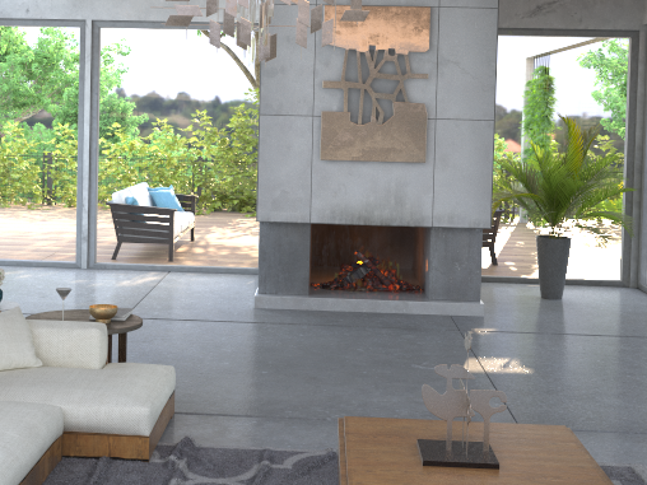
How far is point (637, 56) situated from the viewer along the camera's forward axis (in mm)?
11872

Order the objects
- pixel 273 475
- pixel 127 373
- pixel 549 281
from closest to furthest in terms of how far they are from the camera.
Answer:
pixel 273 475 → pixel 127 373 → pixel 549 281

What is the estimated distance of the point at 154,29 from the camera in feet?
39.0

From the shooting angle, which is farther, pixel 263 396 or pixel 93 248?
pixel 93 248

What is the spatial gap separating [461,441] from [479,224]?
5261mm

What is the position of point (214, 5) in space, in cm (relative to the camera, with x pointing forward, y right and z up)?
(432, -42, 92)

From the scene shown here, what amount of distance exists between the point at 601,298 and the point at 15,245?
6.13 m

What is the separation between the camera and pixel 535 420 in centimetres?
666

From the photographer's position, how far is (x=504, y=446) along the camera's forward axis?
488 centimetres

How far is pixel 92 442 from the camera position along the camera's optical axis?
554 cm

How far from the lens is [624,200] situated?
1205 cm

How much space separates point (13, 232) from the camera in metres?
12.1

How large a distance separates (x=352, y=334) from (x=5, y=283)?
12.6ft

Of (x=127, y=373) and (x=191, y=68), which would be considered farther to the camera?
(x=191, y=68)

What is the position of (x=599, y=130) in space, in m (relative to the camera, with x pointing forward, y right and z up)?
(12.00, 2.88, 1.18)

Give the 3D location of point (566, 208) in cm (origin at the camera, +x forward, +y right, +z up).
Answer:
(1112, 234, 34)

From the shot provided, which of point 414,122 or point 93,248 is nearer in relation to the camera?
point 414,122

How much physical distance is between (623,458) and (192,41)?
24.1 ft

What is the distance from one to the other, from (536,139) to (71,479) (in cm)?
789

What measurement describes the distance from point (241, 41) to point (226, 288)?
6905mm

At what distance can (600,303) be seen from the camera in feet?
36.0

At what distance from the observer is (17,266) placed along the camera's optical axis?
12.1 meters

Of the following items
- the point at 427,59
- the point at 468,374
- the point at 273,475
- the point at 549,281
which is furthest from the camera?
the point at 549,281
